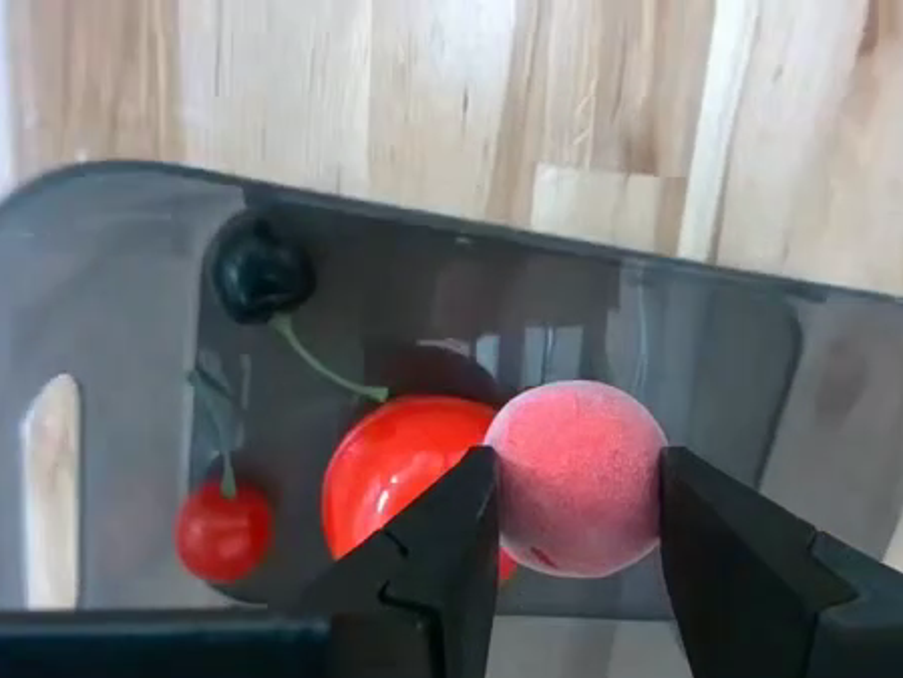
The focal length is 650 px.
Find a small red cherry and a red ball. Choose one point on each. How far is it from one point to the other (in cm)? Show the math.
Small red cherry: at (224, 530), depth ≈ 16.6 cm
Red ball: at (393, 473), depth ≈ 15.1 cm
Difference in the image plane ≈ 5.0 cm
Depth difference = 16.6 - 15.1 = 1.5 cm
Total distance = sqrt(difference in the image plane^2 + depth difference^2) = sqrt(5.0^2 + 1.5^2) = 5.2 cm
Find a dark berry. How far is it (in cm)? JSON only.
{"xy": [262, 268], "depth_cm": 15.1}
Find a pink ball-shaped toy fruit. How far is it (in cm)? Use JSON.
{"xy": [576, 479], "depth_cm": 9.9}
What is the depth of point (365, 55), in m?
0.161
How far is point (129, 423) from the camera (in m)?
0.177
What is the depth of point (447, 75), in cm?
16.6
